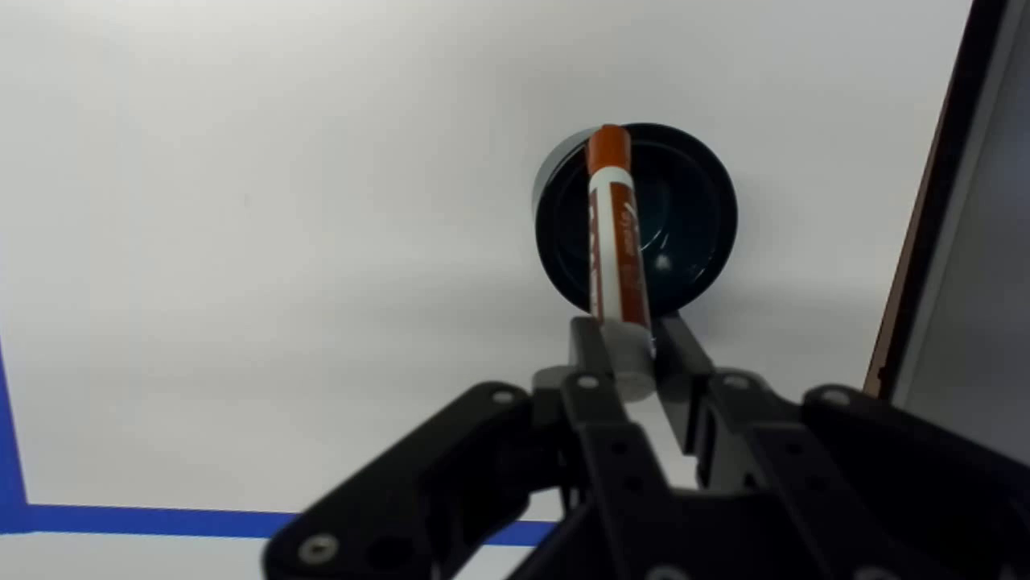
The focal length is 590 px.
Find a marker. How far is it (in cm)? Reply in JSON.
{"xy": [620, 311], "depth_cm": 17.8}
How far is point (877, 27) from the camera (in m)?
0.363
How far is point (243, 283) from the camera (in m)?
0.390
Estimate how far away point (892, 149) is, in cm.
38.6
